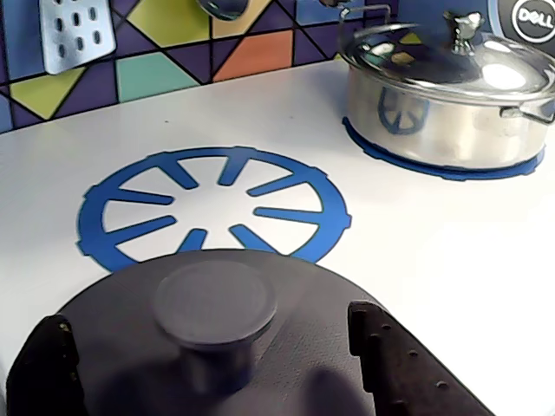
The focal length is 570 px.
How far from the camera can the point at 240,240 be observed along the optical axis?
174mm

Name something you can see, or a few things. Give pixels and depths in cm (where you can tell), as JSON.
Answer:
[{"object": "lid", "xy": [299, 299], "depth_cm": 14.3}, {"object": "shiny silver pot", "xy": [451, 95], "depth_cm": 19.9}, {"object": "white counter", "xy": [416, 251], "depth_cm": 17.3}, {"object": "blue burner ring", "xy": [92, 220]}]

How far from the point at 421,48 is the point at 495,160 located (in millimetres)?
55

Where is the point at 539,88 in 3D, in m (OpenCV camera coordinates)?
(0.090, -0.044, 0.206)

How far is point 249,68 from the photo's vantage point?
302 mm

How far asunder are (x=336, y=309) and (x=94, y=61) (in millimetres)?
174

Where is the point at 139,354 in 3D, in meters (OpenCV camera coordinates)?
(-0.035, 0.033, 0.123)

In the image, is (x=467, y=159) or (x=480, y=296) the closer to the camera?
(x=480, y=296)

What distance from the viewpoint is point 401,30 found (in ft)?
0.800

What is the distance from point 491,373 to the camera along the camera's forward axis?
0.130 meters

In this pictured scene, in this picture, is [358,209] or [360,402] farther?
[358,209]

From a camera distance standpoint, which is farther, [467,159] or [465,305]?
[467,159]

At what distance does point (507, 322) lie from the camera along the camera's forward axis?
0.146m

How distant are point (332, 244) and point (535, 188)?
0.091 metres

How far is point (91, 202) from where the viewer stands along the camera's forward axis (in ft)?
0.620

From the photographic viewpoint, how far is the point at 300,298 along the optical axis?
0.143 metres

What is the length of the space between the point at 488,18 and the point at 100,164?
217 mm

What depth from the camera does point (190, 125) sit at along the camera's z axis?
0.249 metres
